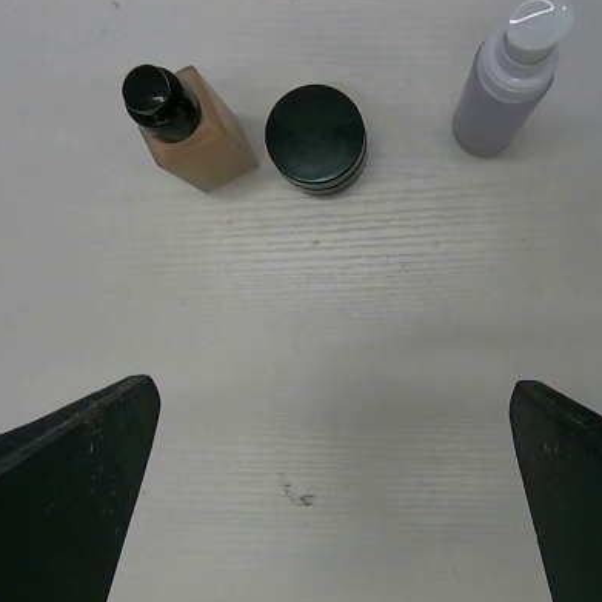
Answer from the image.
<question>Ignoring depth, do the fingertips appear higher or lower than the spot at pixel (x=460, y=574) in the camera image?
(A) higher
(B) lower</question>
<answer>A</answer>
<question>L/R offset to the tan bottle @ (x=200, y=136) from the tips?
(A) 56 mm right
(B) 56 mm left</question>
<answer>B</answer>
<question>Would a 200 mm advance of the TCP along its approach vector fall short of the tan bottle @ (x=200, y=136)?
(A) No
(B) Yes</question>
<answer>A</answer>
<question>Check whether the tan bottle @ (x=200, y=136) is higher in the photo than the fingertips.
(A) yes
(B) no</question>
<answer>A</answer>
